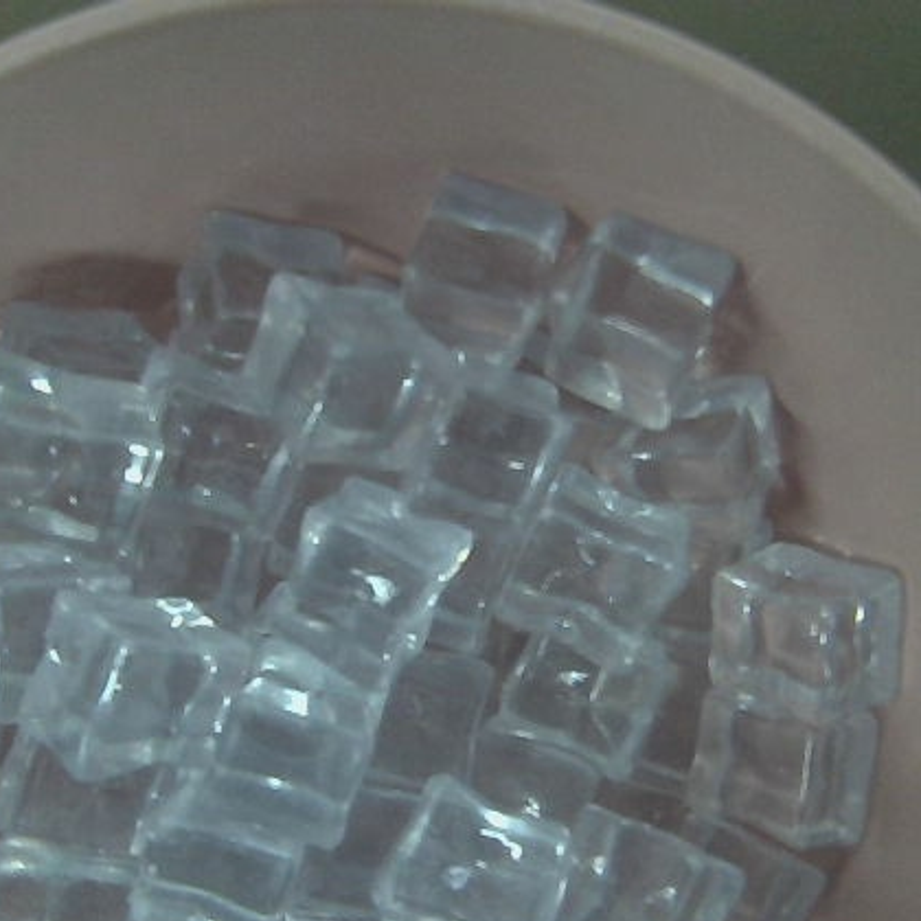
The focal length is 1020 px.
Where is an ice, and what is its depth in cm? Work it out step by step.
Location: (634, 316)
Endpoints: (596, 401), (674, 235)
Size in the image = √((674 − 596)² + (401 − 235)²) = 183 px
Physical size ≈ 2.7 cm
Depth = focal length × physical size / size in the image = 1020 × 2.7 / 183 = 15.0 cm
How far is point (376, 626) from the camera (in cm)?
15.6
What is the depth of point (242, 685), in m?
0.15
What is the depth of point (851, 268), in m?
0.13
